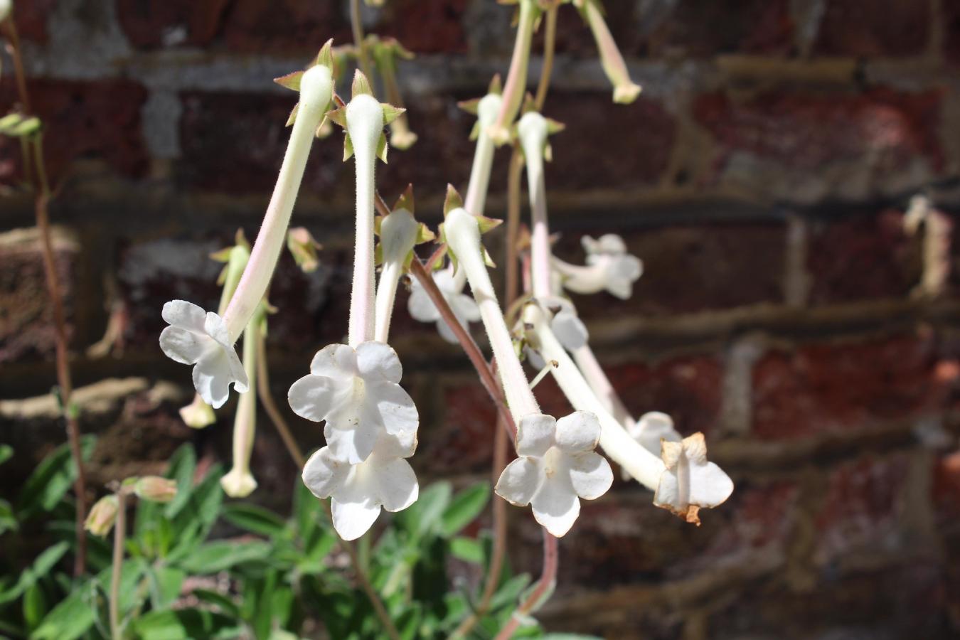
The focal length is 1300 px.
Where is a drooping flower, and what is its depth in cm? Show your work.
Pixel: (355, 398)
Endpoints: (310, 368), (409, 434)
Apparent size = √((409 - 310)² + (434 - 368)²) = 119 px
Real size ≈ 2.6 cm
Depth = focal length · real size / apparent size = 1300 · 2.6 / 119 = 28.4 cm
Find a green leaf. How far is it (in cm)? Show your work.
Pixel: (224, 555)
Endpoints: (180, 563), (269, 547)
Apparent size = √((269 - 180)² + (563 - 547)²) = 90 px
Real size ≈ 3.1 cm
Depth = focal length · real size / apparent size = 1300 · 3.1 / 90 = 44.8 cm
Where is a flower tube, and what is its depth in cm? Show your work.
Pixel: (224, 329)
Endpoints: (195, 387), (331, 41)
Apparent size = √((331 - 195)² + (387 - 41)²) = 372 px
Real size ≈ 8.8 cm
Depth = focal length · real size / apparent size = 1300 · 8.8 / 372 = 30.8 cm
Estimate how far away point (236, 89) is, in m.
0.486
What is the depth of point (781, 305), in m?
0.579
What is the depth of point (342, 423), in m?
0.289
